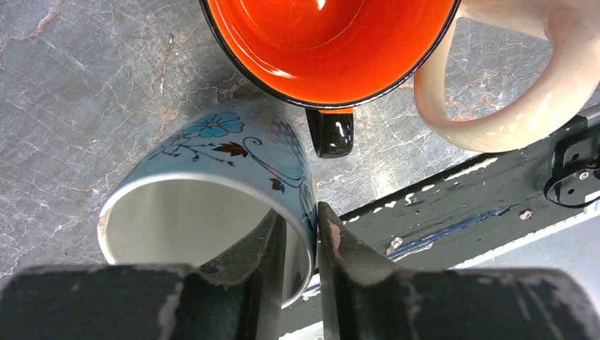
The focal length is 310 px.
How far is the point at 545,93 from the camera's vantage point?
0.082 metres

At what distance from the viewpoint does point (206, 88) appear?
18.6 centimetres

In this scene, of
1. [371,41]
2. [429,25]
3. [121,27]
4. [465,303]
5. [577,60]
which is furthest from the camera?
[121,27]

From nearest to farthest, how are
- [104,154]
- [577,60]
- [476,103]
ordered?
1. [577,60]
2. [104,154]
3. [476,103]

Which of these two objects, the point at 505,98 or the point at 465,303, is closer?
the point at 465,303

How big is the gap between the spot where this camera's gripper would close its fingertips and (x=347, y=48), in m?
0.086

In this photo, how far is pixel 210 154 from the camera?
0.366 ft

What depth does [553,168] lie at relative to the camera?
0.877ft

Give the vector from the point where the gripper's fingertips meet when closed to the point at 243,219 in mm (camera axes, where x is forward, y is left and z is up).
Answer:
(30, 34, -10)

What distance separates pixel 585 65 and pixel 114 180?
242 millimetres

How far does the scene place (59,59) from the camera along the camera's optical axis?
0.165 meters

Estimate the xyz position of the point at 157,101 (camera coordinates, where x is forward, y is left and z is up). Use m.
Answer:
(0.185, 0.090, 0.042)

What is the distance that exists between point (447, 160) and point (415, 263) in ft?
0.373

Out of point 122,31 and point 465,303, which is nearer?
point 465,303

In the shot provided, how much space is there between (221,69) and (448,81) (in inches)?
5.97

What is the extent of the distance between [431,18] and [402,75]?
2.2 cm

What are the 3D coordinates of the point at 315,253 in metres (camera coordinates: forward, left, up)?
(0.119, -0.004, -0.032)

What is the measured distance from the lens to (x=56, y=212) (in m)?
0.212

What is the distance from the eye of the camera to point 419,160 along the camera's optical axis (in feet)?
0.792

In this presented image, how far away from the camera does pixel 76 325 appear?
31 mm

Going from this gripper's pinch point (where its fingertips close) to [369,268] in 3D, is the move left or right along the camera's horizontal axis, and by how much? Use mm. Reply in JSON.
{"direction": "right", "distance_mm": 18}

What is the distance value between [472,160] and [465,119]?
42 millimetres

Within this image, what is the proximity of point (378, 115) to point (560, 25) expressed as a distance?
0.436ft

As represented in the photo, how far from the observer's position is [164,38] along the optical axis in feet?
0.553

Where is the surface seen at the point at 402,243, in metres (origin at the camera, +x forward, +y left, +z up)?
(0.285, -0.091, -0.068)

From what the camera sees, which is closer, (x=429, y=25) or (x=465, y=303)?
(x=465, y=303)

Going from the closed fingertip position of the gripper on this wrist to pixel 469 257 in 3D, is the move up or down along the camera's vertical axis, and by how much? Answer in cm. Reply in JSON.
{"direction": "down", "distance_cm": 6.9}
